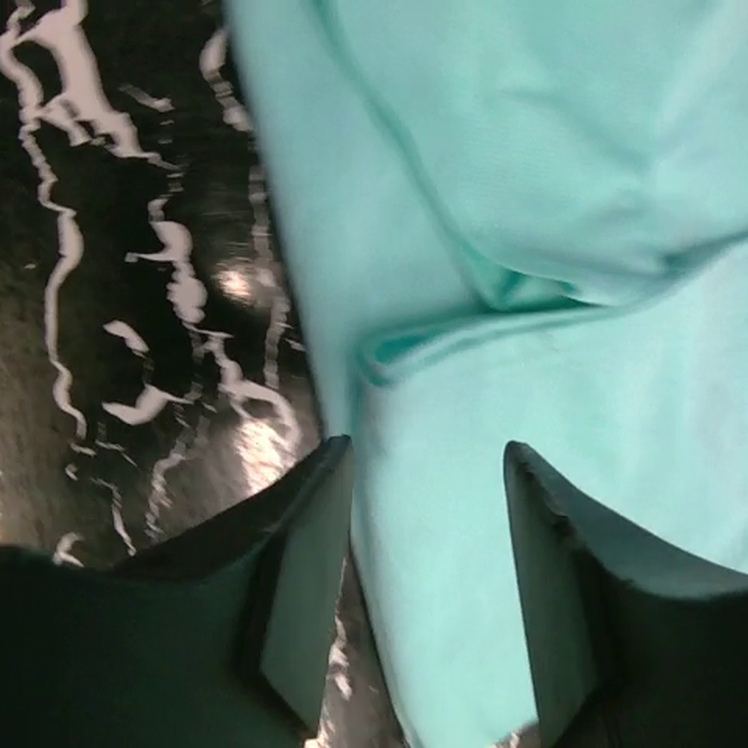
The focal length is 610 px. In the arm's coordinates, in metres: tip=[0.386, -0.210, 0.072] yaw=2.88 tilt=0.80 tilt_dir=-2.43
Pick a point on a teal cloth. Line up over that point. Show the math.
Teal cloth: pixel (544, 253)
Going straight down, the gripper lands at: (341, 402)
Error right in the picture ≈ 0.074 m
Error up in the picture ≈ 0.048 m
Picture right, in the arm's axes = (cos(yaw), sin(yaw)) = (cos(2.88), sin(2.88)) = (-0.966, 0.259)
Picture up, in the arm's axes = (-sin(yaw), cos(yaw)) = (-0.259, -0.966)
Move = error right × picture right + error up × picture up = 0.074 × (-0.966, 0.259) + 0.048 × (-0.259, -0.966) = (-0.084, -0.027) m
Target = tip + move = (0.386, -0.210) + (-0.084, -0.027) = (0.302, -0.237) m
Distance to move = √((-0.084)² + (-0.027)²) = 0.088 m
Lined up before the move (within 0.02 m)? 0.088 ≥ 0.02, so no
